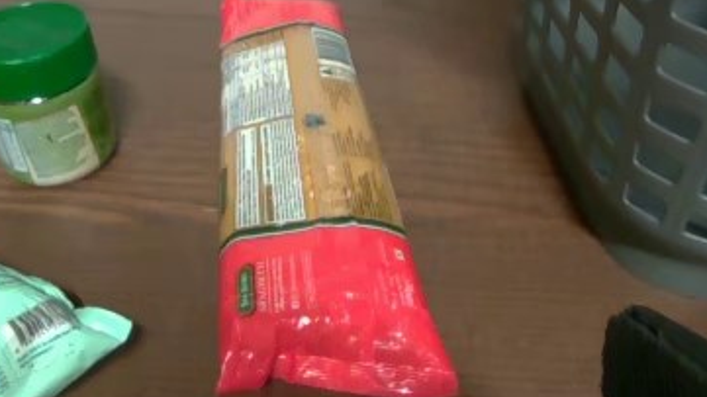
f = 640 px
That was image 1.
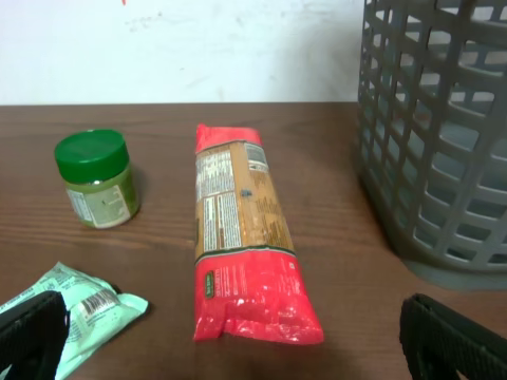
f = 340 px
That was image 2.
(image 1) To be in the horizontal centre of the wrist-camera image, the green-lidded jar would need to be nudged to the right.
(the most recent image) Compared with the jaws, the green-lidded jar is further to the left in the image.
